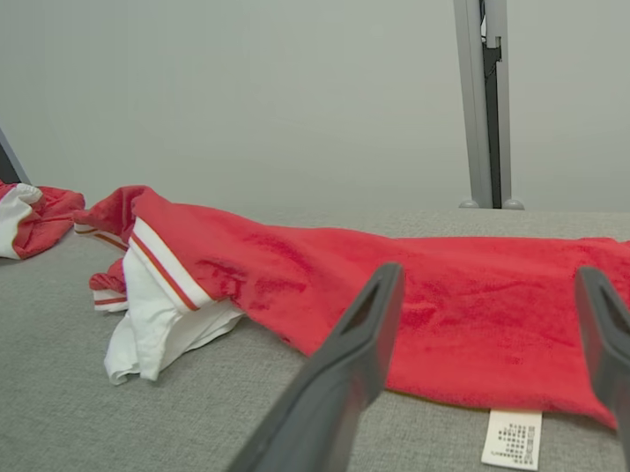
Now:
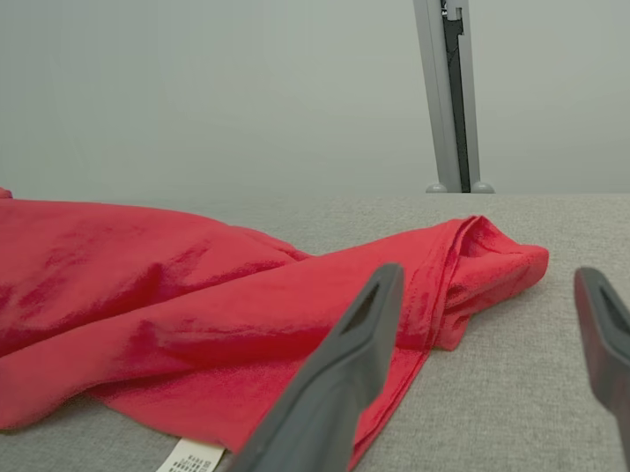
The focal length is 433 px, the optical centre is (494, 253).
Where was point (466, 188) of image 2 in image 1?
[497, 204]
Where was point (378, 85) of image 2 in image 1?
[419, 107]
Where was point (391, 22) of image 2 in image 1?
[434, 48]
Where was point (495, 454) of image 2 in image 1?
[542, 438]
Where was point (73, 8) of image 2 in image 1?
[141, 28]
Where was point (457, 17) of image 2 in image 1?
[496, 45]
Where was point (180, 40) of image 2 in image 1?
[238, 60]
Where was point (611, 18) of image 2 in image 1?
out of view
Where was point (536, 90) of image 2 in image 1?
[568, 114]
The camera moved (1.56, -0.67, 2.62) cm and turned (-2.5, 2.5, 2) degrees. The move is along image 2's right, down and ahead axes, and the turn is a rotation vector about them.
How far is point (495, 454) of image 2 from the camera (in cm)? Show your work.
Same point in image 1: (542, 438)
Lens distortion: small
Without the rotation = (542, 438) rotated by (2.5, -2.5, -2) degrees = (528, 414)
Shift in y = 414 − 454 = -40 px
Pixels from centre = 414 − 253 = 161 px
Depth = (focal length × move down − pixels from centre × move ahead) ÷ shift = (433 × (-0.67) − 161 × 2.62) ÷ (-40) = (-290.11 − 421.82) ÷ (-40) = -711.93 ÷ (-40) = 17.8 cm
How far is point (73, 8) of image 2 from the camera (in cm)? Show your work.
Same point in image 1: (141, 28)
Lens distortion: too large to triangulate
Depth ≈ 62.1 cm
